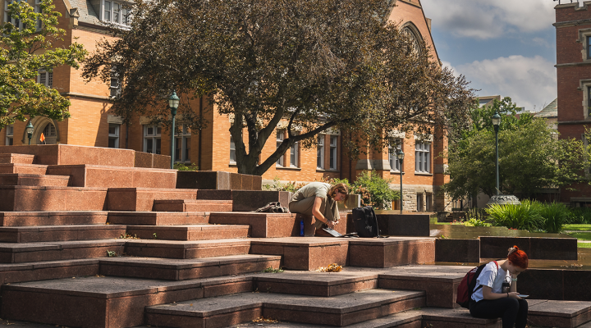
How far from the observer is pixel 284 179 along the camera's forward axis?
115 ft

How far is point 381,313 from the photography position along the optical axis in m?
6.94

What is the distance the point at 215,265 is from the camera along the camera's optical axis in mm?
7531

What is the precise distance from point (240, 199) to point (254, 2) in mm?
10776

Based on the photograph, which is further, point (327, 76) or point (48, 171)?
point (327, 76)

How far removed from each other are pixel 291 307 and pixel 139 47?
17679 millimetres

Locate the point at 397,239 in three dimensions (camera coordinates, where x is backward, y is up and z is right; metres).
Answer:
(-10.34, -1.38, 1.88)

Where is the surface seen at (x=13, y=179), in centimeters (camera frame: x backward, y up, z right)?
(-1024, -29, -514)

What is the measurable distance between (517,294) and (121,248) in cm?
551

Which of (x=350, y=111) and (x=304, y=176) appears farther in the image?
(x=304, y=176)

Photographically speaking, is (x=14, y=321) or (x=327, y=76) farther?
(x=327, y=76)

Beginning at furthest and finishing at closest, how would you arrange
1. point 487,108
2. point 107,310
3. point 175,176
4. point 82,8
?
point 487,108 → point 82,8 → point 175,176 → point 107,310

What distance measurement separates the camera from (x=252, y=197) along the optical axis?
38.5ft

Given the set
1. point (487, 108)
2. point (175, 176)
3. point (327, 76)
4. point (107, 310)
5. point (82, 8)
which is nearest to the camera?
point (107, 310)

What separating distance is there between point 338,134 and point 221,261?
109ft

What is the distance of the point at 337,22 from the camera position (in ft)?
69.4

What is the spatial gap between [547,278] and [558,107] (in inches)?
1628

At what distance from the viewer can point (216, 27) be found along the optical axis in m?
19.6

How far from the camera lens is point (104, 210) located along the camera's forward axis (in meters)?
10.6

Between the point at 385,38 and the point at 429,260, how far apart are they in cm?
1548

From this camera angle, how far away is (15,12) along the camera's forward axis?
26.4 m

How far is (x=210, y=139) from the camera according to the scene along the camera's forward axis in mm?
30500

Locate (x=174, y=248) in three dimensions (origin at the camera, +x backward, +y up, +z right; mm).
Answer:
(-7906, -1196, -1705)
